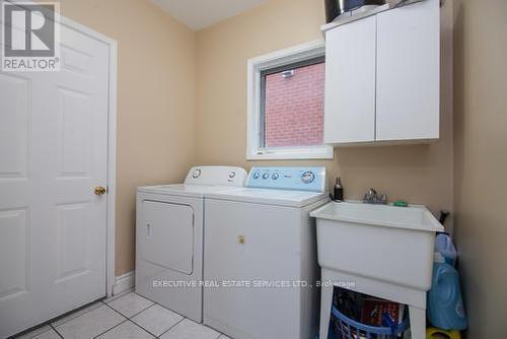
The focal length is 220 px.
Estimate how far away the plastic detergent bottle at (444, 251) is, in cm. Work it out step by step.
Endpoints: (446, 232), (446, 263)
Real span ≈ 18.2 cm
Apparent span = 263 − 232 = 31 px
Distance from the camera = focal length × real span ÷ apparent span = 220 × 18.2 ÷ 31 = 129.2 cm
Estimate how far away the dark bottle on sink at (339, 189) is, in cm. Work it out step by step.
Endpoints: (338, 177), (338, 201)
Real span ≈ 18.5 cm
Apparent span = 201 − 177 = 24 px
Distance from the camera = focal length × real span ÷ apparent span = 220 × 18.5 ÷ 24 = 169.6 cm
